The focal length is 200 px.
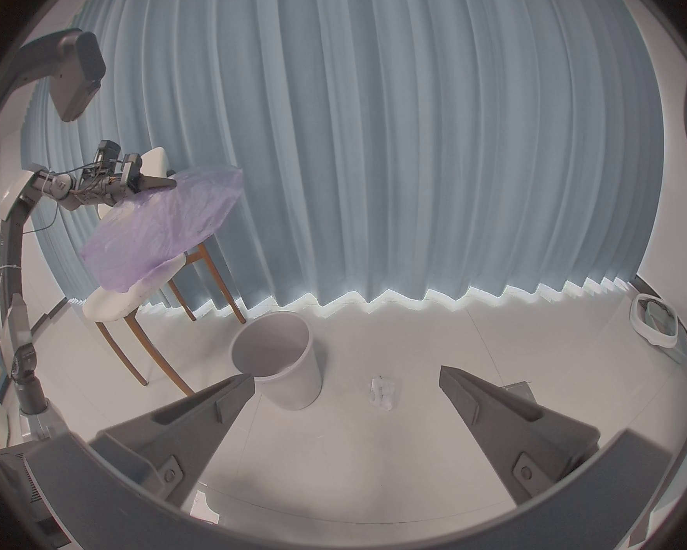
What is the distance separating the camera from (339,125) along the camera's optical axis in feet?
1.69

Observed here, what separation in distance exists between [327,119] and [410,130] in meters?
0.26

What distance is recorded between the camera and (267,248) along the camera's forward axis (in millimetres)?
796

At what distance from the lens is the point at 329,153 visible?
59.7cm

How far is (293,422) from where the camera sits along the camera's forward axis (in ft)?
1.58

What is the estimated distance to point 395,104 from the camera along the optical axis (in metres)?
0.47

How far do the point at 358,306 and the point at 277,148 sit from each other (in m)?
0.69

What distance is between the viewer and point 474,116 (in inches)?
17.73

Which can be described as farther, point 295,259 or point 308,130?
point 295,259

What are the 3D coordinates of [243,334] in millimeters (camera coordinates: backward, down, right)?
(-553, 177, -299)

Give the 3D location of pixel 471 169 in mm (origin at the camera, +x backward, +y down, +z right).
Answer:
(-545, -349, 420)

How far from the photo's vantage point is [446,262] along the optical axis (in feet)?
2.46

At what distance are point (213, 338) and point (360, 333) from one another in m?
0.66

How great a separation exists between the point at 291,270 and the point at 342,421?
62.2 centimetres

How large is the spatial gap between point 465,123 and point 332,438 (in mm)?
989

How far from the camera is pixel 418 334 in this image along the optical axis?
721mm

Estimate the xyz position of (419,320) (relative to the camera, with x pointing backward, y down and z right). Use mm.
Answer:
(-777, 187, 310)

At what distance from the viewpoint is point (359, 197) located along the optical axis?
659mm

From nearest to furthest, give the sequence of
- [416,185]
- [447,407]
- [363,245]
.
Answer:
1. [447,407]
2. [416,185]
3. [363,245]

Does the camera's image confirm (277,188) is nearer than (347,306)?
Yes

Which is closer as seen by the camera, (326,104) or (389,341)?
(326,104)

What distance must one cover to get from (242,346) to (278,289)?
0.38 meters

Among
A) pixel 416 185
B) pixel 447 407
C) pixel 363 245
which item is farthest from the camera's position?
pixel 363 245
